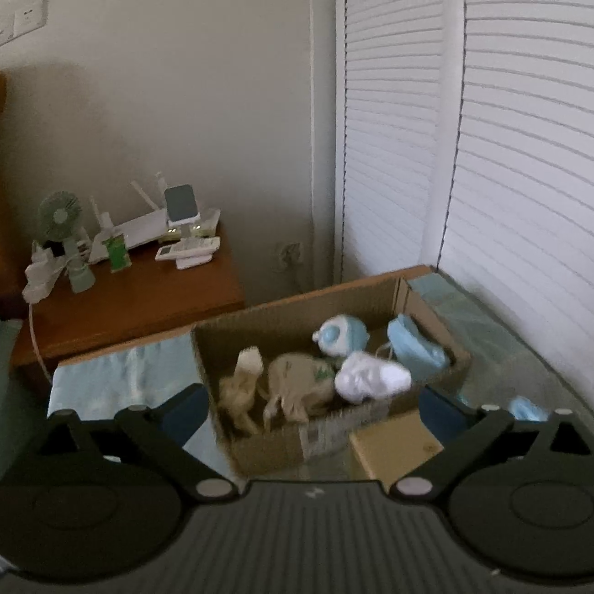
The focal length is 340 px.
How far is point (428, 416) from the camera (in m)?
0.118
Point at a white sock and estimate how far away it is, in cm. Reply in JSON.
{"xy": [371, 377], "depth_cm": 26.3}
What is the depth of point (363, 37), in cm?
55.8
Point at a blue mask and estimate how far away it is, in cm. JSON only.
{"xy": [414, 347], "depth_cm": 29.0}
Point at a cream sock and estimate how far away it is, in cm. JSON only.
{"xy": [245, 379], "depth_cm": 28.0}
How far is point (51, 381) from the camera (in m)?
0.458
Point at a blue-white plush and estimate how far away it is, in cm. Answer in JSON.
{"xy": [341, 336], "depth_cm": 32.2}
